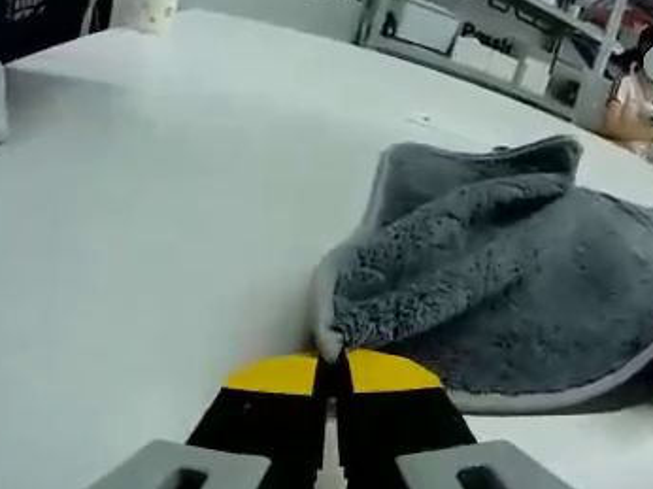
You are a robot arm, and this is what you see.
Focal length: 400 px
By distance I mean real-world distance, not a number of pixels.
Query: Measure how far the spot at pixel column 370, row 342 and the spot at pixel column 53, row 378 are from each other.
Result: 0.109 metres
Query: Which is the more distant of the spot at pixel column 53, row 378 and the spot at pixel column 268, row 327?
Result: the spot at pixel column 268, row 327
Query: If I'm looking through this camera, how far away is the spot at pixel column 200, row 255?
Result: 0.179 metres
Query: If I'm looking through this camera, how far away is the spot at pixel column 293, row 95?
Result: 0.415 metres
